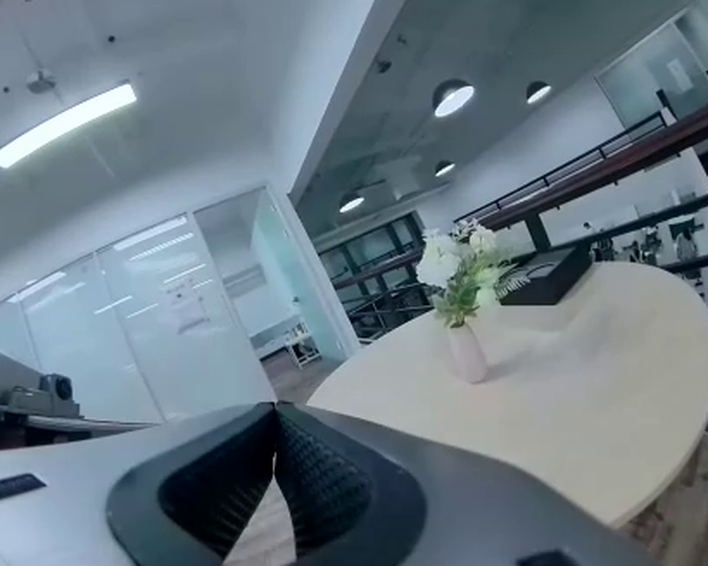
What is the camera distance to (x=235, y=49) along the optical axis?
178.3 centimetres

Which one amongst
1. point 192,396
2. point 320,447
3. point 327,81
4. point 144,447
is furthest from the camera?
point 192,396

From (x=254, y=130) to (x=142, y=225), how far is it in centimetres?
165.8

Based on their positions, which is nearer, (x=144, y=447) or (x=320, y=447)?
(x=144, y=447)

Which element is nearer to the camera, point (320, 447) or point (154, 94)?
point (320, 447)

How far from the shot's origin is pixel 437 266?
1.612ft

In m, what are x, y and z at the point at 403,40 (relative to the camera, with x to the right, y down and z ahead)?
(0.775, -2.831, 2.488)

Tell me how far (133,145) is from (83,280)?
158.1cm

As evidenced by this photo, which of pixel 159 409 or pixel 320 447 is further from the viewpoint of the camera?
pixel 159 409

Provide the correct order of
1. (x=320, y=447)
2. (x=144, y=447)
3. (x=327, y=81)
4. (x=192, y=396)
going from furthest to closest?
1. (x=192, y=396)
2. (x=327, y=81)
3. (x=320, y=447)
4. (x=144, y=447)

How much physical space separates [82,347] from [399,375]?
2864 millimetres

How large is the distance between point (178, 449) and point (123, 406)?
2914 mm

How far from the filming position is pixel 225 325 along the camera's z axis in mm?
2289

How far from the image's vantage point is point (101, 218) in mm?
1785

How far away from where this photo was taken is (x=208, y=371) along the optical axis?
2.158 metres

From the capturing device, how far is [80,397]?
1.535 meters

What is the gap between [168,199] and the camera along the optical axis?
2114 millimetres

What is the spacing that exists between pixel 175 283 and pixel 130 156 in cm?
156.8

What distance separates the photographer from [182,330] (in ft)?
6.872

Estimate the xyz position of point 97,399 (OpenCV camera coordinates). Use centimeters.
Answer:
(-236.6, 121.4, 162.2)

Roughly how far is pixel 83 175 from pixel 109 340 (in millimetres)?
1880

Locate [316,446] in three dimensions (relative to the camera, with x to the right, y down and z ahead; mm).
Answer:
(-10, 54, 79)

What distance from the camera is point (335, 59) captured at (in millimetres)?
1320
